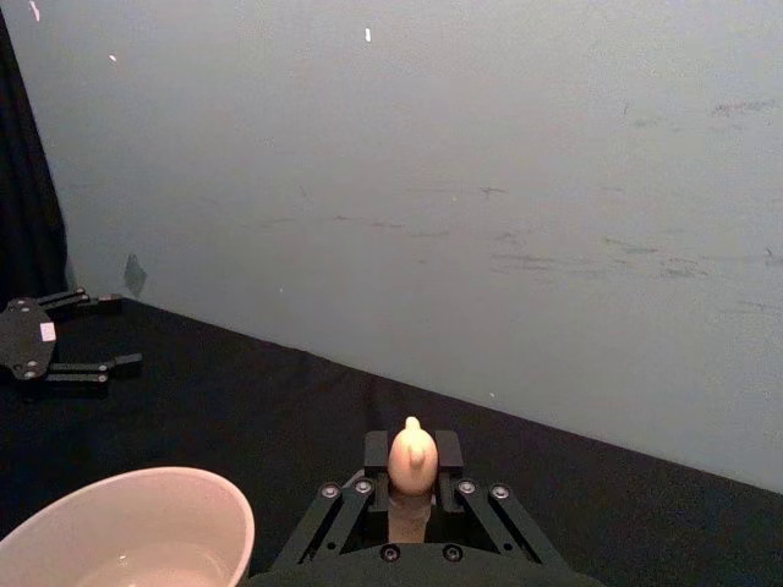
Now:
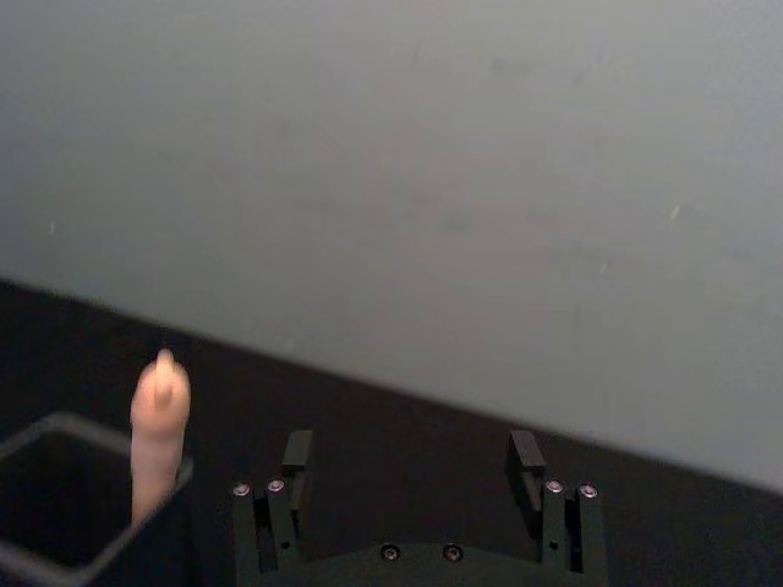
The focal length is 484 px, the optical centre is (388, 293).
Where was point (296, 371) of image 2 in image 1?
[504, 421]
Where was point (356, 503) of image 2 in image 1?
[591, 565]
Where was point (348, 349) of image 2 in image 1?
[554, 400]
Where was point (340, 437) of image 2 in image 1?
[561, 492]
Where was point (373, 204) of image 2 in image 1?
[581, 257]
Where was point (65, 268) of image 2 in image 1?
[291, 324]
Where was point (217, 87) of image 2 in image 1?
[425, 161]
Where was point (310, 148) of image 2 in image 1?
[514, 208]
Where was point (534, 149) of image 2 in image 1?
[772, 188]
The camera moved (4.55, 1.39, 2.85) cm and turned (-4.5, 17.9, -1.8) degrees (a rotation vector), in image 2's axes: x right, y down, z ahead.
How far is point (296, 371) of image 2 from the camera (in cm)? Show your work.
Match in image 1: (504, 421)
Lens distortion: small
Without the rotation = (504, 421) rotated by (4.5, -17.9, 1.8) degrees = (347, 379)
Shift in x = 347 - 296 = 51 px
Pixels from centre = 347 - 388 = -41 px
Depth = (focal length * move right - pixels from centre * move ahead) / shift = (484 * 4.55 - (-41) * 2.85) / 51 = (2202.2 - (-116.85)) / 51 = 2319.05 / 51 = 45.5 cm
